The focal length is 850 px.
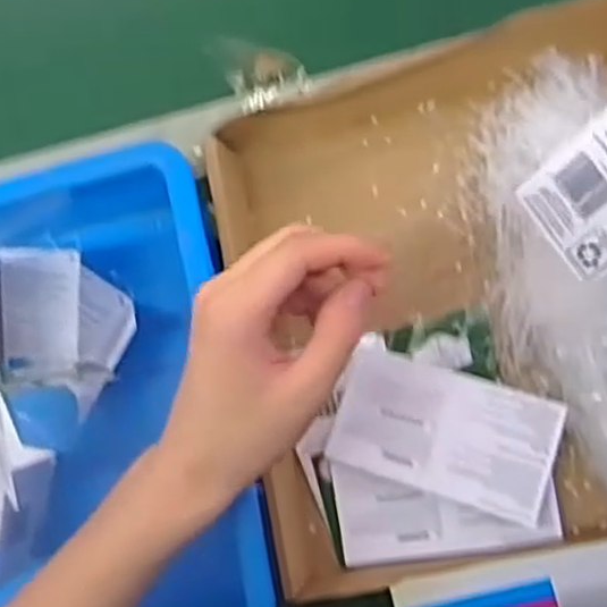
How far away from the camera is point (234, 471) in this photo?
1.232ft

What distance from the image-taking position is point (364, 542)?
0.504 m

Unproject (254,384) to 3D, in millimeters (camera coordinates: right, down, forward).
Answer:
(-21, 35, 371)

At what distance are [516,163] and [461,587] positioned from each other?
0.252 m

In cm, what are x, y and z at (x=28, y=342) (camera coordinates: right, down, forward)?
(-17.7, 2.5, 55.9)

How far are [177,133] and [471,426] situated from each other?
0.896ft

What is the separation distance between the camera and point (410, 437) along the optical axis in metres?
0.498

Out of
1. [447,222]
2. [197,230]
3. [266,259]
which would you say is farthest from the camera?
[447,222]

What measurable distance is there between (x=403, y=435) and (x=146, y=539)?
0.557 feet

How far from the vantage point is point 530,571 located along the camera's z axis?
500 millimetres

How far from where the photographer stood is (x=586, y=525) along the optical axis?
48.9cm

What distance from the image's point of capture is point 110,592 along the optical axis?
40.1 centimetres

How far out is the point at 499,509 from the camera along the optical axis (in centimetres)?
47.1

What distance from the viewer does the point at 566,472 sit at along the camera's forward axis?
49.2cm

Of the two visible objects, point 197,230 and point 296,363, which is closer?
point 296,363

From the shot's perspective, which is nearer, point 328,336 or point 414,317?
point 328,336

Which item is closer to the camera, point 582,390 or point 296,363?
point 296,363

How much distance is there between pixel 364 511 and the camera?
50.3 cm

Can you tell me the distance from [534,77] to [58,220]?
314 mm

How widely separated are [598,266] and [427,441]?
14.6 centimetres

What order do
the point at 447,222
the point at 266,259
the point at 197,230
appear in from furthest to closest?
1. the point at 447,222
2. the point at 197,230
3. the point at 266,259

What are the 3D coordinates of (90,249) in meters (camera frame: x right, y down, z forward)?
(-0.136, -0.035, 0.549)
